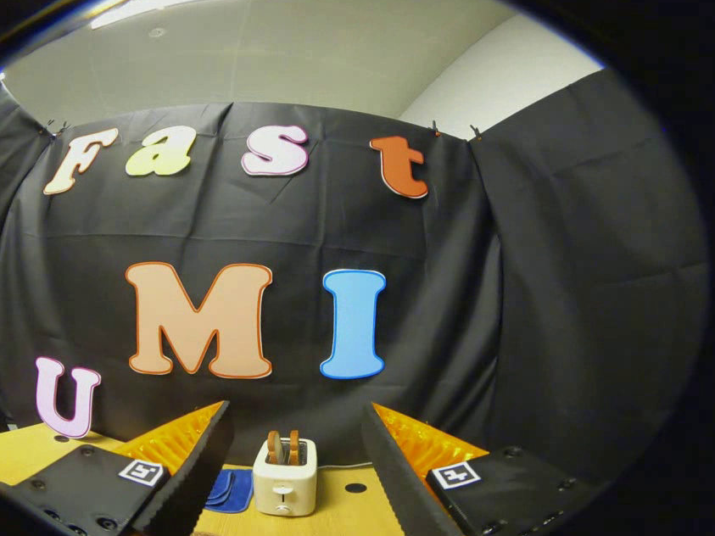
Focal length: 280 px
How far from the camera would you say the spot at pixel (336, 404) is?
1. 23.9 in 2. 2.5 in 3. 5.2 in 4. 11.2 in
1
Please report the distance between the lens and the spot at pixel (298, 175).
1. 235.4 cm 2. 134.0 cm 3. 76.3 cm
3
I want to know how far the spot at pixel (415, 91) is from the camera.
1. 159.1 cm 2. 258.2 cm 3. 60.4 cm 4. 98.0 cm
2
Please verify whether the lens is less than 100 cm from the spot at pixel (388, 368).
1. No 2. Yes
2
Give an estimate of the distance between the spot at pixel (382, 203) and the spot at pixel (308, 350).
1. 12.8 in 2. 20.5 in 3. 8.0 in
2
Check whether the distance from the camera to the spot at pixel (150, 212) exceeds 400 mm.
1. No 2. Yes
2
